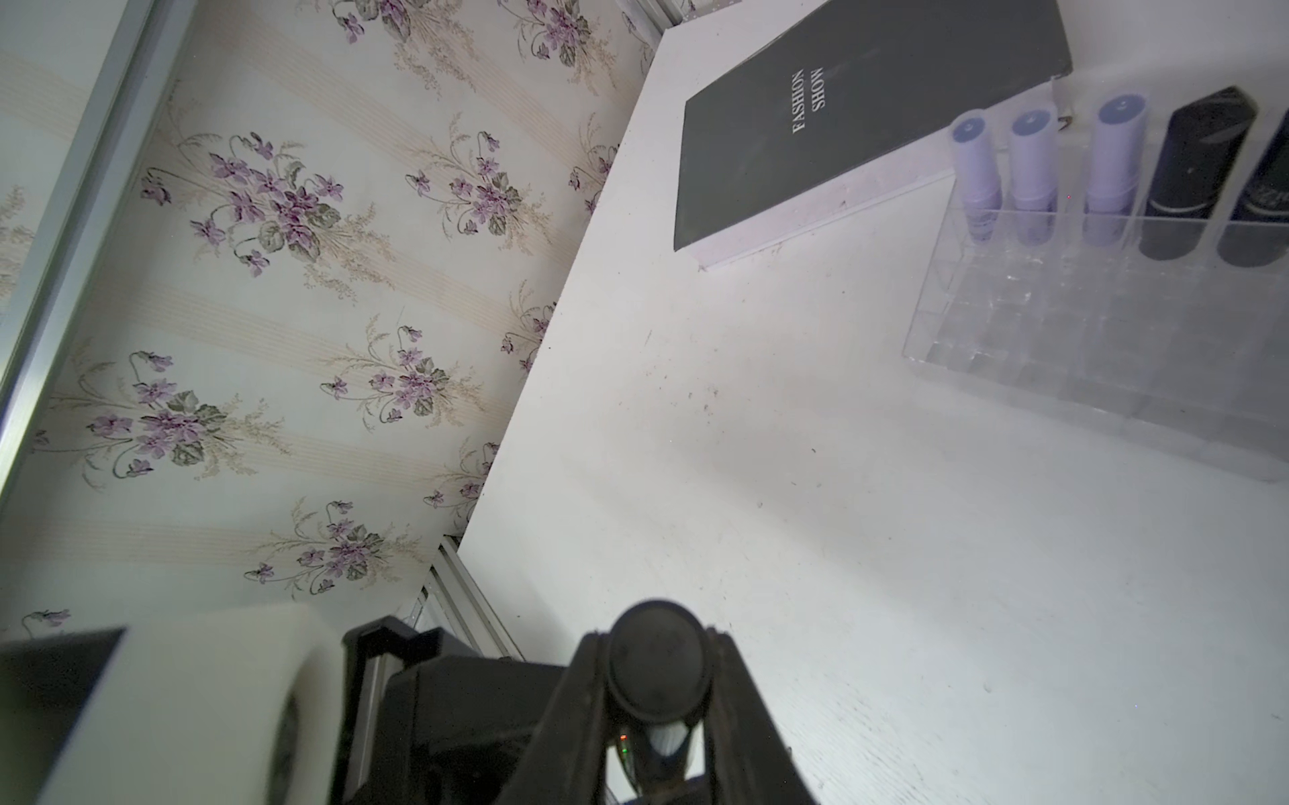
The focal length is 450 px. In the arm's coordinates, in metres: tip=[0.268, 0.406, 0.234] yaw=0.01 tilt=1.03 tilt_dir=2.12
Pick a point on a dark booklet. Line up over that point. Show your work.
Dark booklet: pixel (875, 71)
Where the gripper would land: (912, 617)
Gap right in the image: about 0.044 m (measured in the arm's xy plane; from this camera angle, the point appears left of the landing spot)
Gap up in the image: about 0.334 m
Image right, in the arm's axes = (cos(yaw), sin(yaw)) = (cos(0.01), sin(0.01)) = (1.000, 0.010)
Image up, in the arm's axes = (-sin(yaw), cos(yaw)) = (-0.010, 1.000)
Move = gap right * image right + gap up * image up = 0.044 * (1.000, 0.010) + 0.334 * (-0.010, 1.000) = (0.041, 0.334) m
Target = tip + move = (0.268, 0.406) + (0.041, 0.334) = (0.309, 0.740) m
Distance to move = sqrt(0.041^2 + 0.334^2) = 0.337 m
Lined up already (within 0.02 m)? 0.337 >= 0.02, so no
